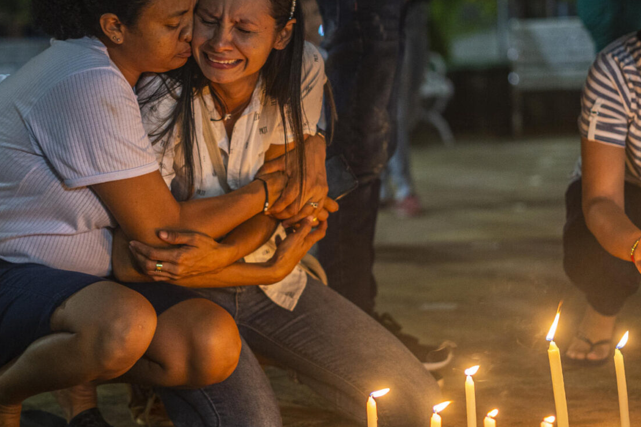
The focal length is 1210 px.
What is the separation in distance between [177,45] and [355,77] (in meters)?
1.10

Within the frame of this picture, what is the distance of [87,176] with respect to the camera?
274 cm

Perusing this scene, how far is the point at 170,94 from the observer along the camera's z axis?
305 centimetres

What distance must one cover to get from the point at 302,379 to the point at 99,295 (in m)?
0.76

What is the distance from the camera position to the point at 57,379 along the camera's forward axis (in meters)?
2.76

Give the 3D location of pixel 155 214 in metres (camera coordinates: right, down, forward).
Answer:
(-0.39, 0.00, 2.82)

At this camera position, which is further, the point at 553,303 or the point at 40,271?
the point at 553,303

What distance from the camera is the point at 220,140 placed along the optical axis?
10.3ft

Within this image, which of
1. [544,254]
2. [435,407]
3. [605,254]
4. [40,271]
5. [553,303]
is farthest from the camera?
[544,254]

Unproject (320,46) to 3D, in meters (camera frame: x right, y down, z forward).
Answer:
(0.00, -0.71, 5.12)

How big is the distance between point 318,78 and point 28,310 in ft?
3.41

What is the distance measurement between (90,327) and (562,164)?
23.6 feet

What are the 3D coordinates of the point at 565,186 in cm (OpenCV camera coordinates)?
(164, -18, 810)

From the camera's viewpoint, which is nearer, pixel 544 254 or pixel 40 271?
pixel 40 271

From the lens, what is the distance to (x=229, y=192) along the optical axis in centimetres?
304

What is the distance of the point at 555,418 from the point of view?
297cm

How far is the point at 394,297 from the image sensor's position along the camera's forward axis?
15.9 ft

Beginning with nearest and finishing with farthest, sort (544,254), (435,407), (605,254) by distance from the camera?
(435,407), (605,254), (544,254)

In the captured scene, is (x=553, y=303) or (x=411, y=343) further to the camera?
(x=553, y=303)

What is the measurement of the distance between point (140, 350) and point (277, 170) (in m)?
0.65

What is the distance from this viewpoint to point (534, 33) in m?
12.1

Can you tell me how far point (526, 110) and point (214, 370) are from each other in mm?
10492

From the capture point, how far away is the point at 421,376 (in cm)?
317
